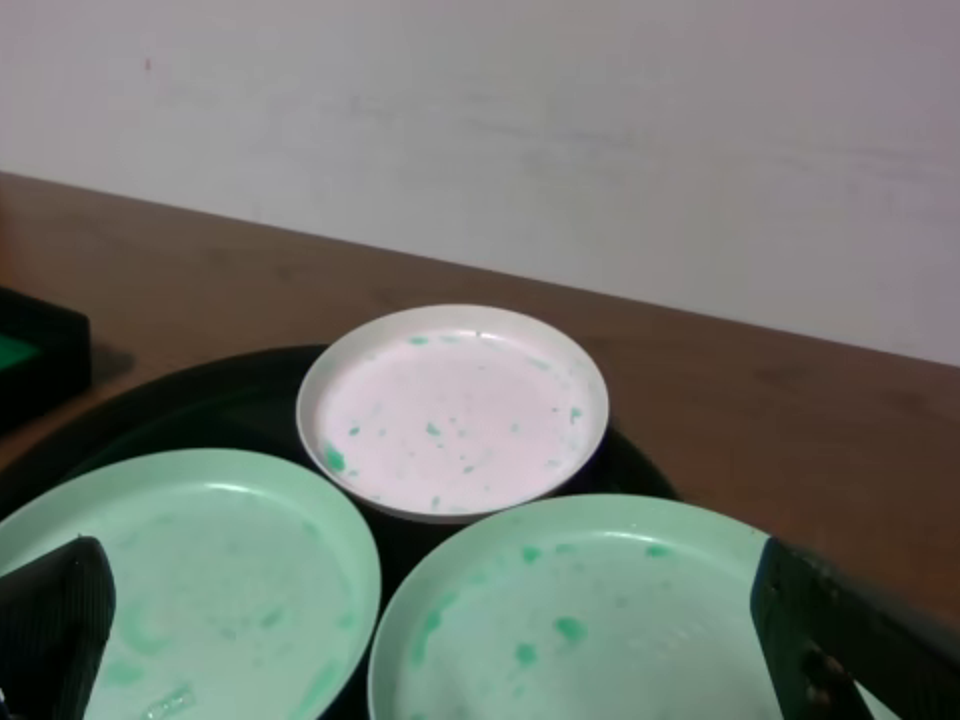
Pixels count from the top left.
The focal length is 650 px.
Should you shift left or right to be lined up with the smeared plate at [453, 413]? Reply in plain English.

The side of the gripper that the smeared plate at [453, 413] is on is the right.

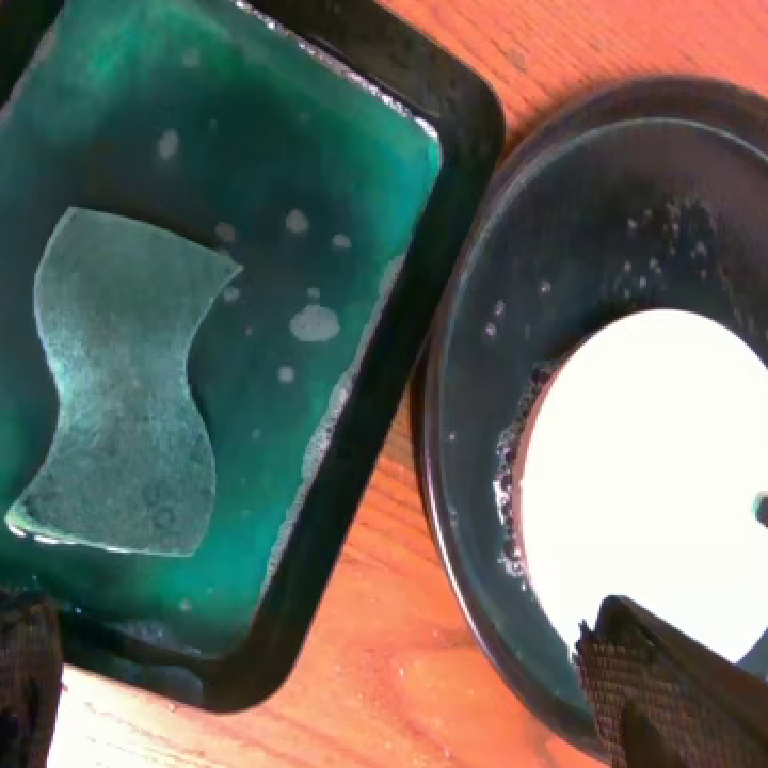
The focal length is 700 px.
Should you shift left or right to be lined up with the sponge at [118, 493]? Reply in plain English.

The side of the gripper that the sponge at [118, 493] is on is the left.

